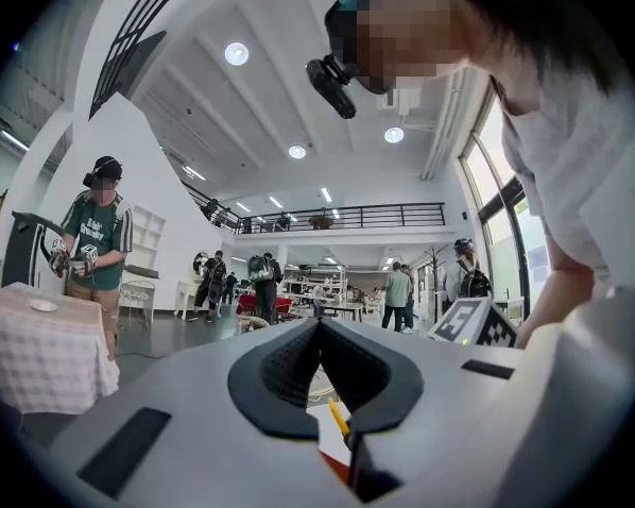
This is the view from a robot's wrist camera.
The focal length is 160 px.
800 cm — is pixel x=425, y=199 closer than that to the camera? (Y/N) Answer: Y
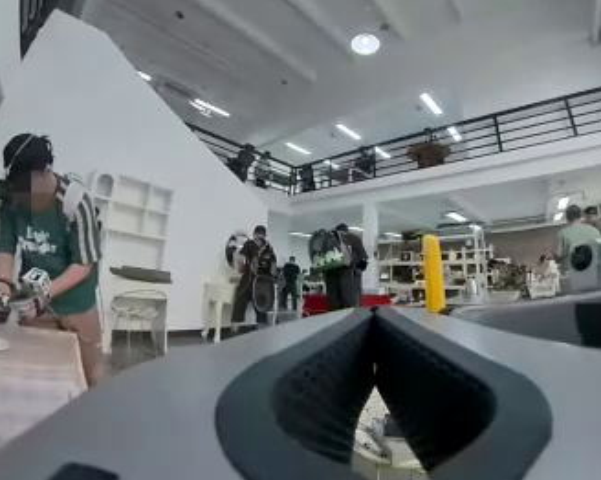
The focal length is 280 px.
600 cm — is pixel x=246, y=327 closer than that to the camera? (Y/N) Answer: Y
